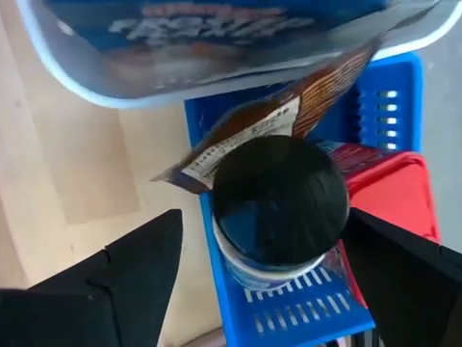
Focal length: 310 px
The red container located at (386, 173) left or right of gripper?
=> right
Would a straight-line move of 87 millimeters from the gripper's fingertips be too short to reach the brown packet located at (287, 112)?
=> nope
Which way must the blue bin located at (302, 314) move to reach the red container located at (386, 173), left or right?
=> right
Down or up: in the picture, where is the brown packet located at (287, 112) compared with the blue bin located at (302, 314)?
=> up
If the gripper picked up the red container located at (386, 173), would it bring it closer to the camera or farther from the camera to place it at the brown packet located at (287, 112)?
=> closer
which way does the red container located at (386, 173) move in the image to get to the brown packet located at (287, 112), up or down?
=> up
